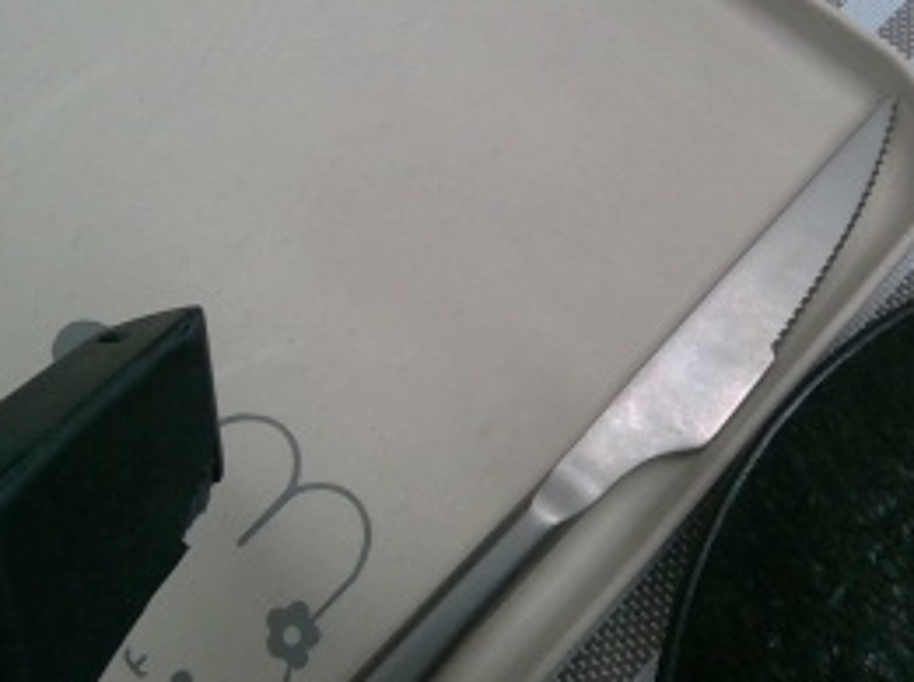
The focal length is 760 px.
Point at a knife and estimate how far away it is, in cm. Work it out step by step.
Position in the image: (698, 375)
Edge pixels: (613, 399), (673, 453)
Size in the image = √((673 − 613)² + (453 − 399)²) = 81 px
Real size ≈ 1.7 cm
Depth = focal length × real size ÷ size in the image = 760 × 1.7 ÷ 81 = 16.0 cm
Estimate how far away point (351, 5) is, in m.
0.204
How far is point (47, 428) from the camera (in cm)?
6.4
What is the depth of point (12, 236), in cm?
18.4
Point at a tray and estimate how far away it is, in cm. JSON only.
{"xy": [411, 113], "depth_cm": 19.3}
